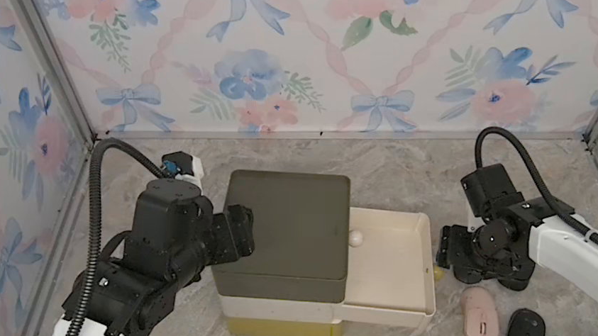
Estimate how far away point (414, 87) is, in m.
1.173
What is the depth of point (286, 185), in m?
0.870
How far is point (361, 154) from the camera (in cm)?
120.6
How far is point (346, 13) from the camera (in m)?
1.043
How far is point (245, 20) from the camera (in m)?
1.048
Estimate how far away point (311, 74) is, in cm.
115.3
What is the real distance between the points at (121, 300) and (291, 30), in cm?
72.8
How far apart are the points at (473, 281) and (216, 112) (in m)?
0.670
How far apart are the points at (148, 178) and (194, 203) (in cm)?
65.5
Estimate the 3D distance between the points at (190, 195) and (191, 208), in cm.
1.5
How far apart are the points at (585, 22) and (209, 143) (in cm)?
82.9
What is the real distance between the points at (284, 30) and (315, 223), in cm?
44.9
